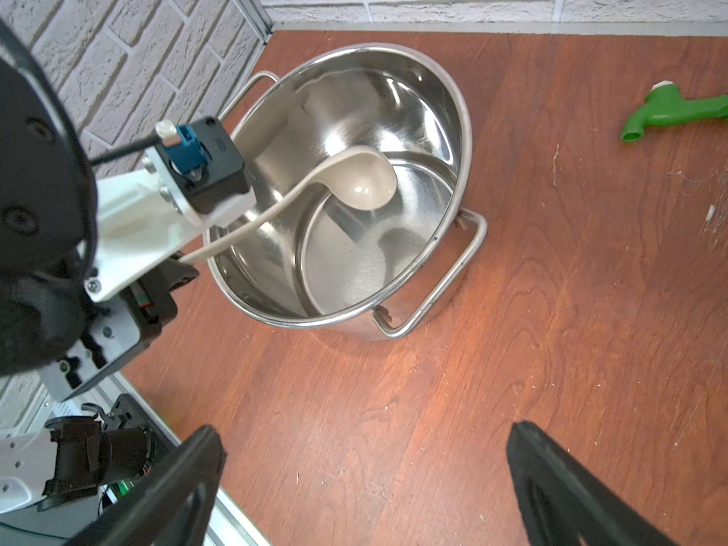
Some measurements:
### What is the distance between the spot at pixel (162, 396) and the steel pot @ (461, 142), measured point to point?
A) 0.536 m
B) 0.995 m
A) 0.536 m

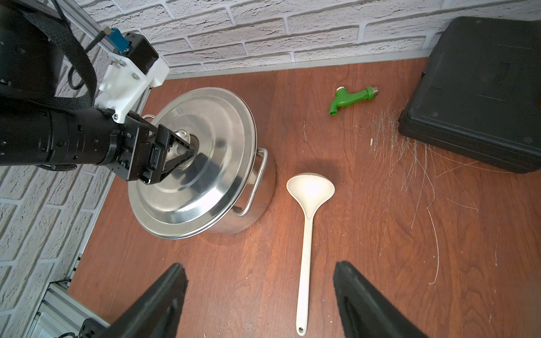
### What is the distance between the pot @ (265, 204) and the spot at pixel (297, 172), measured point to point?
A) 0.030 m
B) 0.055 m
C) 0.102 m
C) 0.102 m

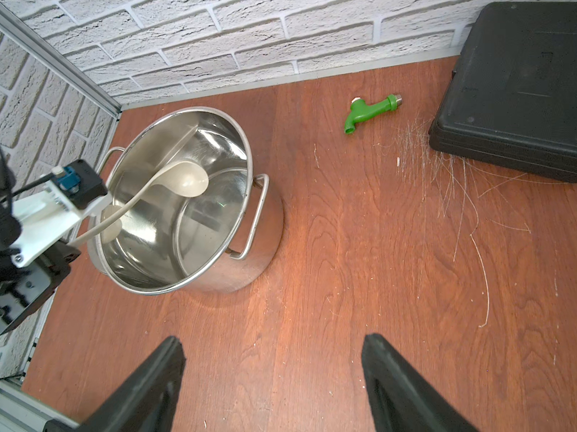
### What is the distance between the spot at pixel (31, 351) and the reddish-brown wooden tabletop @ (315, 299), measured point to point?
A) 0.697 m
B) 1.129 m
C) 2.964 m
D) 1.829 m
A) 0.697 m

